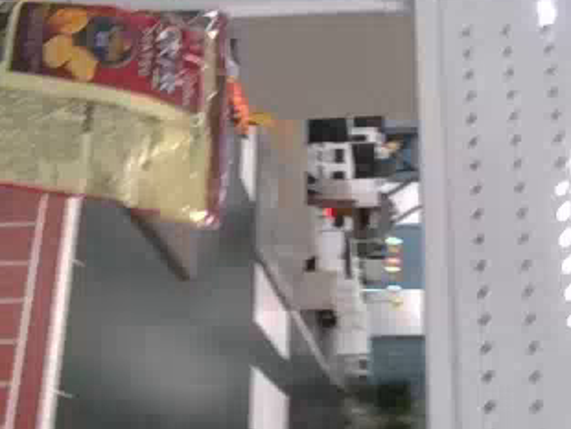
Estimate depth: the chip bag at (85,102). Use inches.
17 in

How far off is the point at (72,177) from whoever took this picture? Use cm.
44 cm

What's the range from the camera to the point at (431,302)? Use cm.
41 cm

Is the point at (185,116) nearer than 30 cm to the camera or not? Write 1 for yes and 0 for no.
0

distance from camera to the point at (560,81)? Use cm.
45 cm

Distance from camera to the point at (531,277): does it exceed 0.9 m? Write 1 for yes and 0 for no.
0

